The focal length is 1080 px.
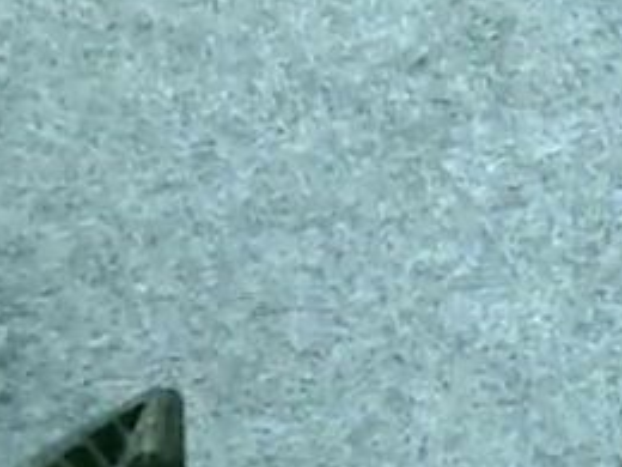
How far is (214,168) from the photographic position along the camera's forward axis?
0.223 metres

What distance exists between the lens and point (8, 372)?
19.6 centimetres

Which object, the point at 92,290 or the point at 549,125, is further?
the point at 549,125

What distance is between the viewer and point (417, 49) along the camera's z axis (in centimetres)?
24.9

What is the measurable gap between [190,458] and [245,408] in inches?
0.56

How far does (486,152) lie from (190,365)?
84mm

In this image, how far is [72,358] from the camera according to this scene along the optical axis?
0.656 ft

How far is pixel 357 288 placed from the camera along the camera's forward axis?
221 mm

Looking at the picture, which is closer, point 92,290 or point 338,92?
point 92,290

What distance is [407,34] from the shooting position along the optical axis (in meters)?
0.250

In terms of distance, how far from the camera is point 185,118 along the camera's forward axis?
226 mm

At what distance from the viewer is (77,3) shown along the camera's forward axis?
0.230 metres

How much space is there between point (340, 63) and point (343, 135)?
0.060 feet

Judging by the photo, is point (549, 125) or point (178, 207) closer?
point (178, 207)

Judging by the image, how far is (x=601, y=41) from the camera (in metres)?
0.264

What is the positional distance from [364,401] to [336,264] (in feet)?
0.094

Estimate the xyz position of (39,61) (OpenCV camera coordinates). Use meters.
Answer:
(-0.057, -0.036, 0.222)

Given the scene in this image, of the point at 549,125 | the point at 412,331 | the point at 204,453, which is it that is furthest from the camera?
the point at 549,125

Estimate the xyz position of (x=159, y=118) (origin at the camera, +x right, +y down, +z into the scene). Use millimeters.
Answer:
(-32, -24, 224)

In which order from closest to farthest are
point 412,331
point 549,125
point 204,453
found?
1. point 204,453
2. point 412,331
3. point 549,125

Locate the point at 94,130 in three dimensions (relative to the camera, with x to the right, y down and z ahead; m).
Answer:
(-0.044, -0.021, 0.219)
